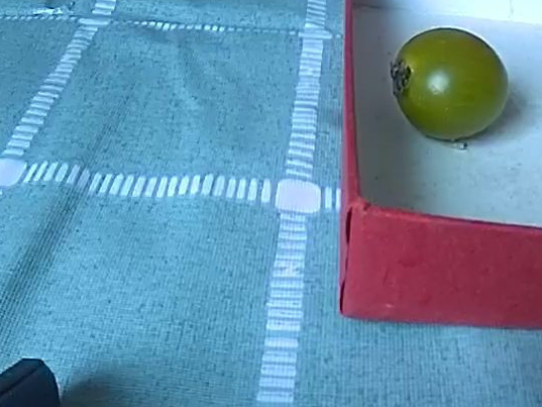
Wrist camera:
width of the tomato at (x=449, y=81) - 0.034 m
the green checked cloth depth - 0.240 m
